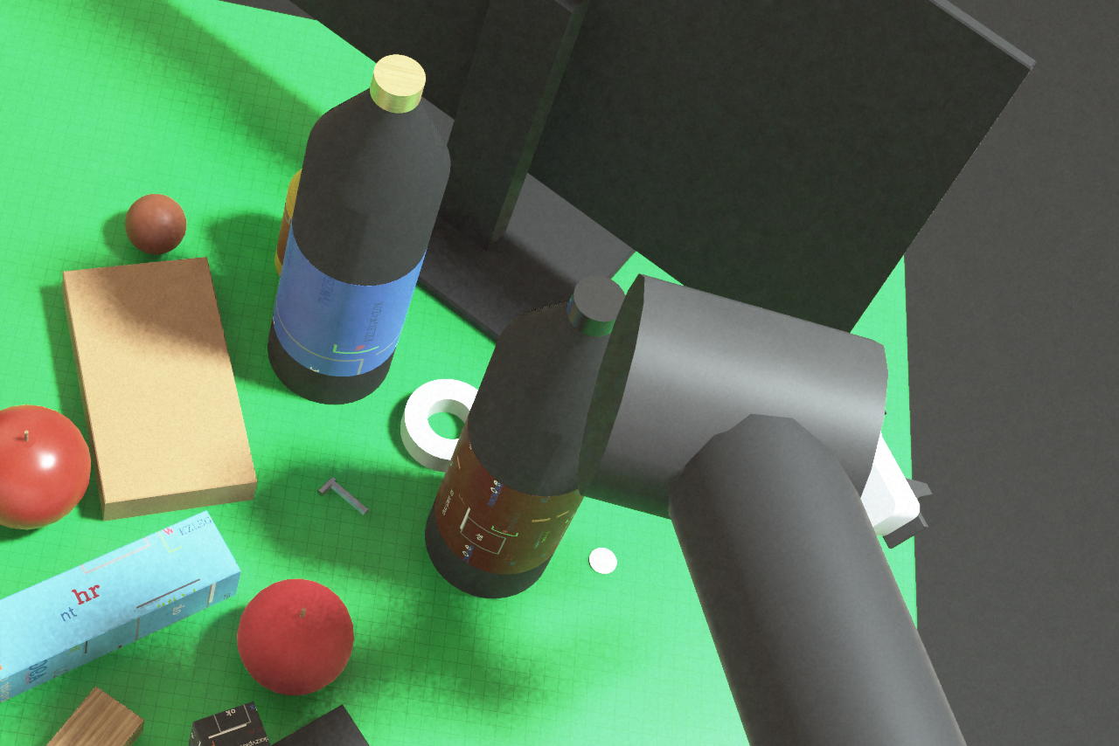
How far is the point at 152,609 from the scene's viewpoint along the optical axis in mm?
1197

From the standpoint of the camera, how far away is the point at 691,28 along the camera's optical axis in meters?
1.188

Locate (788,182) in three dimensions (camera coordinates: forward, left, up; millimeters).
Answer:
(1229, -146, 122)

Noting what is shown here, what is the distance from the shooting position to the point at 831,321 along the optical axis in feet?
4.247

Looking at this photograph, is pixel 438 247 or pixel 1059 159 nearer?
pixel 438 247

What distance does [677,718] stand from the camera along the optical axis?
1.285 meters

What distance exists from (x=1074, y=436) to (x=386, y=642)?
57.59 inches

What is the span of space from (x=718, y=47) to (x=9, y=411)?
0.498m

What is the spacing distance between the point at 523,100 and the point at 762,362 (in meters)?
0.468

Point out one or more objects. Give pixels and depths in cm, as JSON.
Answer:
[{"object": "bottle", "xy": [523, 447], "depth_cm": 112.5}]

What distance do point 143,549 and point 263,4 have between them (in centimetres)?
146.6

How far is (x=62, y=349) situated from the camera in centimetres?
131.7

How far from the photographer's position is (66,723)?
116.7cm

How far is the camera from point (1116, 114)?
281.0cm

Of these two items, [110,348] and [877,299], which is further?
[877,299]

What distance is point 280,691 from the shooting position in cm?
120.0

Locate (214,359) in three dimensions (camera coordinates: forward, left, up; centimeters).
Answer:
(130.9, 23.4, 0.9)

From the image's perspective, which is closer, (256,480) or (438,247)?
(256,480)
